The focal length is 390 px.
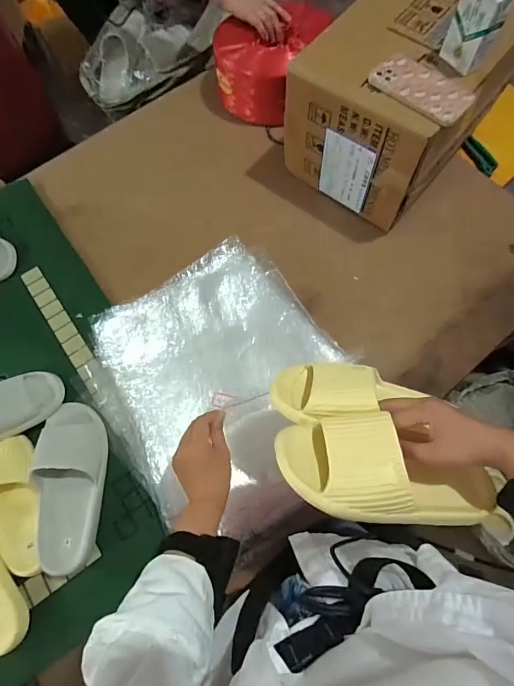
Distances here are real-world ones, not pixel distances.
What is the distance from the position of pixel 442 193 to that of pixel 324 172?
26.5cm

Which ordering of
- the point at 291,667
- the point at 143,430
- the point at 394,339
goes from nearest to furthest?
the point at 291,667 → the point at 143,430 → the point at 394,339

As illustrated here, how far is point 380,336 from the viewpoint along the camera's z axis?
724 mm

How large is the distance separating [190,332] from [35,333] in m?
0.303

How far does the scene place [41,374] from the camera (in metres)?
0.702

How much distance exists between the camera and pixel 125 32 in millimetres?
973

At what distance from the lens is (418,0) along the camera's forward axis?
0.692 m

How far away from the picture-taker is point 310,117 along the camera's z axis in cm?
70.8

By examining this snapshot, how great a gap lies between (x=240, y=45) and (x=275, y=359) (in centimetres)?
68.7

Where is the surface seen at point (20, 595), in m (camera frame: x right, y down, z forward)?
(-0.354, 0.378, 0.584)

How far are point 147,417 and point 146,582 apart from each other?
293 mm

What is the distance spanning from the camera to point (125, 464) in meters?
0.663

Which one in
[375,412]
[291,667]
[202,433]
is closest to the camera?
[291,667]

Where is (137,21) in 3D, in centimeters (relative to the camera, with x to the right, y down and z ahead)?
(-29.7, -80.0, 99.9)

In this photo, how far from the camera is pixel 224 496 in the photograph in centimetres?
47.3

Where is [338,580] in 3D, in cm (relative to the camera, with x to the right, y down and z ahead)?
(8.0, 23.2, 37.8)

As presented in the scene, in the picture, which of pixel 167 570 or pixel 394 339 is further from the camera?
pixel 394 339

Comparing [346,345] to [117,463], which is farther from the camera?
[346,345]

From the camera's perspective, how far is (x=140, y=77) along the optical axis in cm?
98.3

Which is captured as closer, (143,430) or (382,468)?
(382,468)

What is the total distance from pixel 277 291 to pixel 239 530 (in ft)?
1.329

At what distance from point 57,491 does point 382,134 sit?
2.543ft

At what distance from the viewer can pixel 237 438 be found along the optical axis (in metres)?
0.627
